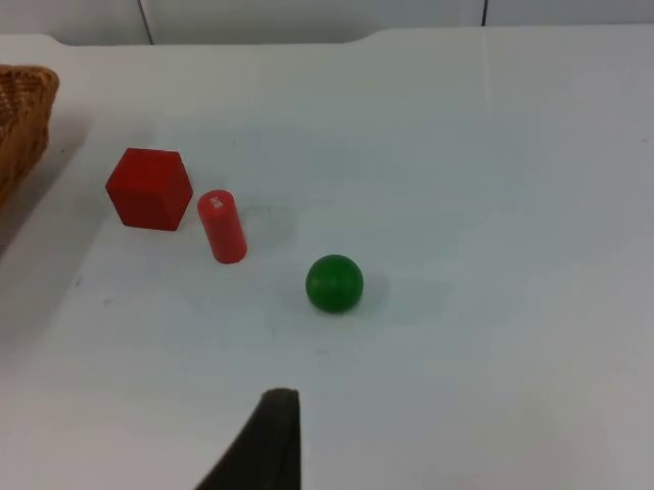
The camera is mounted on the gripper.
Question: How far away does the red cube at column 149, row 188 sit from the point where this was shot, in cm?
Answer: Close to 50.6 centimeters.

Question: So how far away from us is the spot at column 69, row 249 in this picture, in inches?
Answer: Looks like 21.1 inches.

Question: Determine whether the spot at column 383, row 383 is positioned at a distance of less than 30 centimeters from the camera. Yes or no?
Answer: No.

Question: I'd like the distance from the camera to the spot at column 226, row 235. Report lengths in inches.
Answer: Close to 19.2 inches.

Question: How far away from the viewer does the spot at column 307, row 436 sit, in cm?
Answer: Around 41.3 centimeters.

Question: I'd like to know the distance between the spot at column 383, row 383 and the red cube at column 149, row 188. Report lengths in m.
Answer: Just about 0.244 meters.

